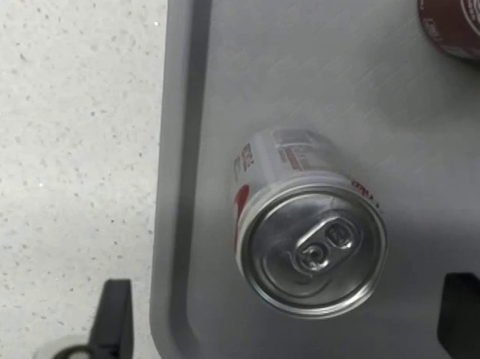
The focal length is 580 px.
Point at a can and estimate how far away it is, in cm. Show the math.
Position in the image: (308, 227)
Edge pixels: (234, 226), (382, 219)
Size in pixels = sqrt((382 - 234)**2 + (226 - 219)**2) = 148 px
Real size ~ 5.2 cm
Depth = focal length * real size / size in pixels = 580 * 5.2 / 148 = 20.4 cm
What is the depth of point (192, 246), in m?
0.32
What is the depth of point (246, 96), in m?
0.29
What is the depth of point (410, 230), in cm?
31.4
